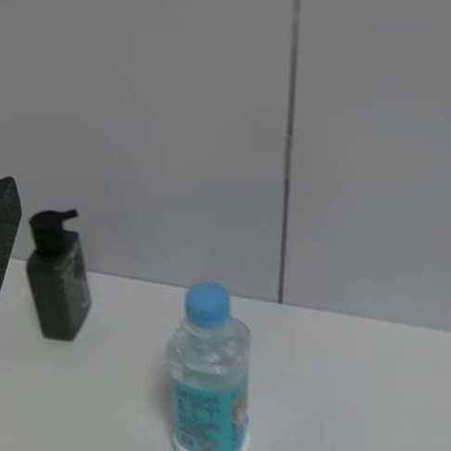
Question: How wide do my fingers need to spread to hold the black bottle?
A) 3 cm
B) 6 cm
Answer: B)

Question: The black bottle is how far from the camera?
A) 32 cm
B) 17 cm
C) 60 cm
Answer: C)

